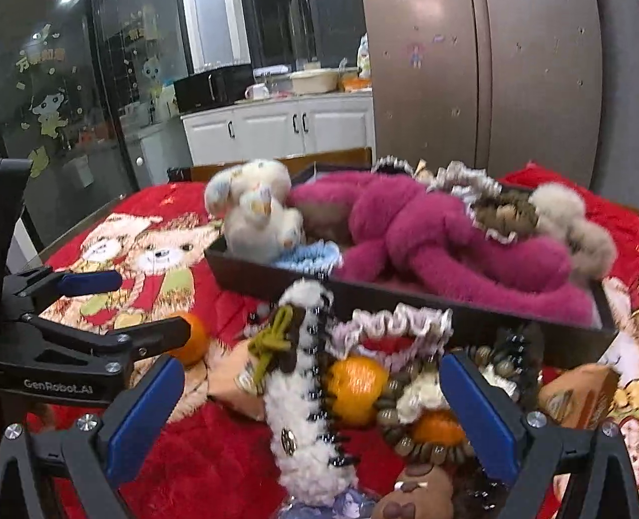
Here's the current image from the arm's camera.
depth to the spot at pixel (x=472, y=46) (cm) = 76.1
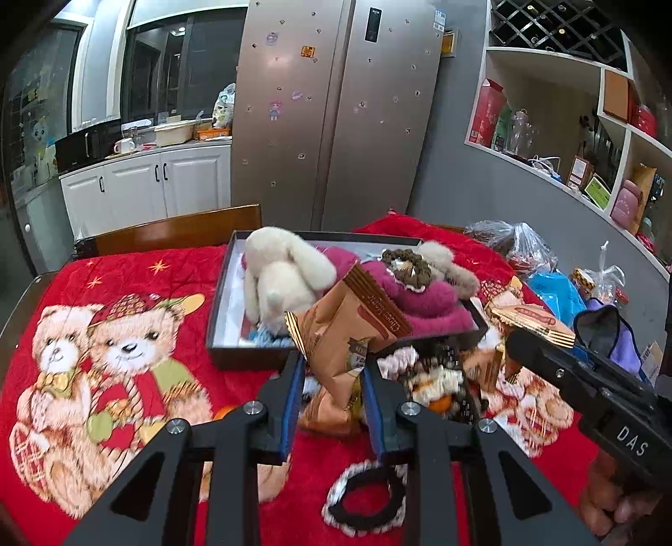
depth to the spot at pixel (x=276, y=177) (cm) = 106.2
